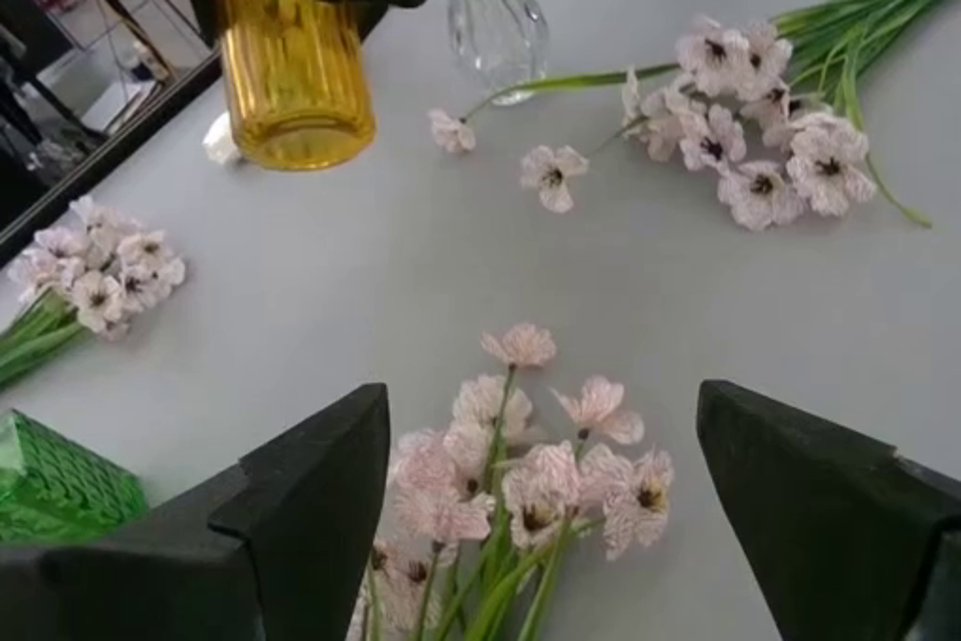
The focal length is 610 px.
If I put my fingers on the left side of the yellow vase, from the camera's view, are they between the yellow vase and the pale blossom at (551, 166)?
no

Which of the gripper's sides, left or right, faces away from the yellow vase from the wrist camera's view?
right

